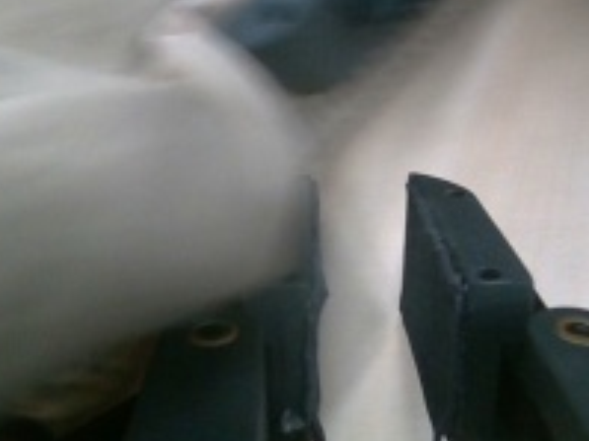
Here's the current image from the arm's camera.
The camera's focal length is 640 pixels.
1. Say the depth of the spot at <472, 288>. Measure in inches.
approx. 2.7 inches
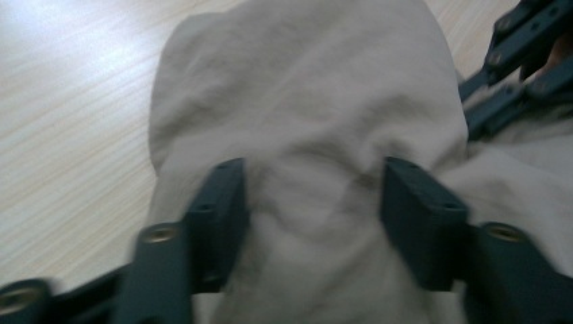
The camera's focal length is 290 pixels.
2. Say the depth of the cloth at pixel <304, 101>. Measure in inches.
approx. 5.4 inches
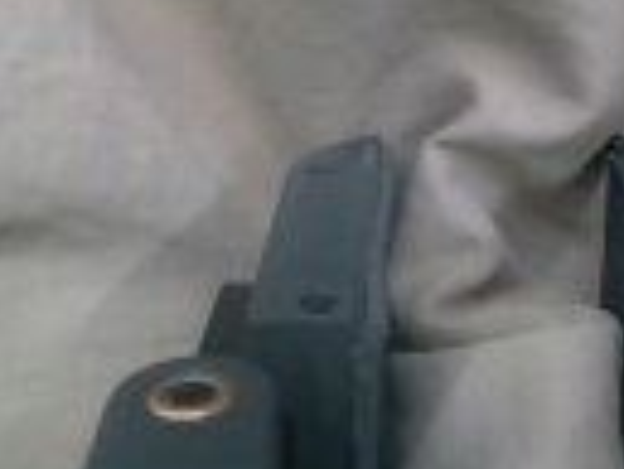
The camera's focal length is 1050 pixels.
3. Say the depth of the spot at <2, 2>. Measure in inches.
approx. 4.4 inches
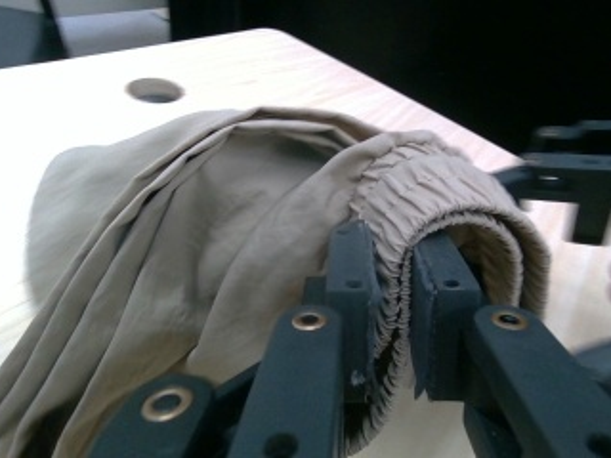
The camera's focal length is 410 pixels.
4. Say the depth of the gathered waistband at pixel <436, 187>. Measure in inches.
approx. 3.7 inches
